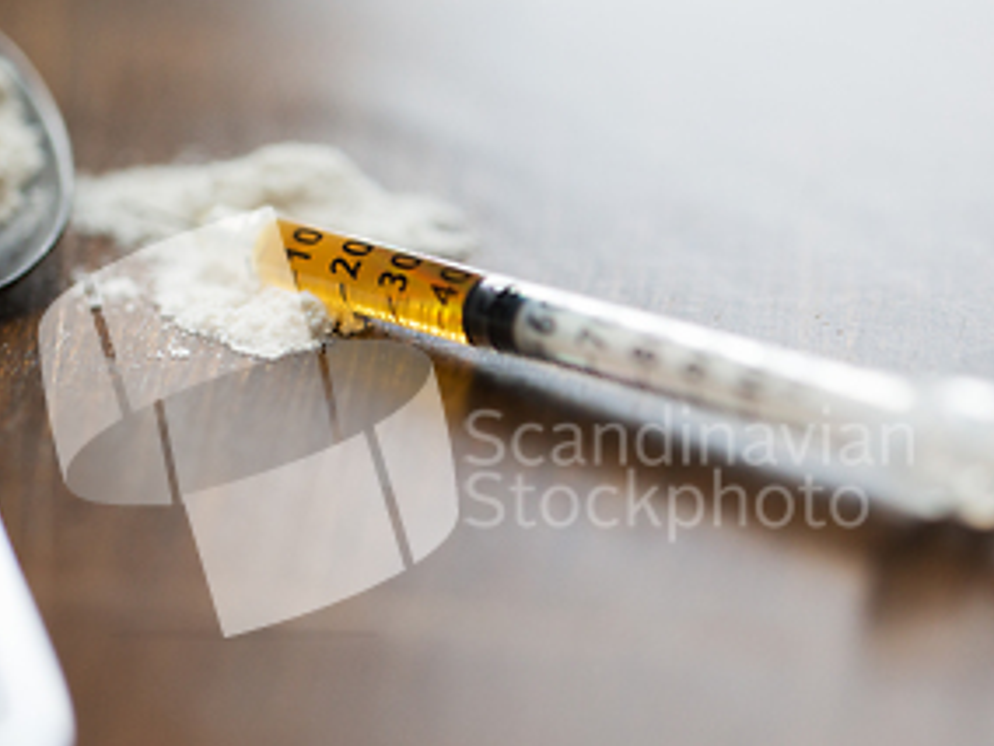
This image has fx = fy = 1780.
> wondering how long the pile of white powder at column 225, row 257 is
39 mm.
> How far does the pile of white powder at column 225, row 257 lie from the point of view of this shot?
176 mm.
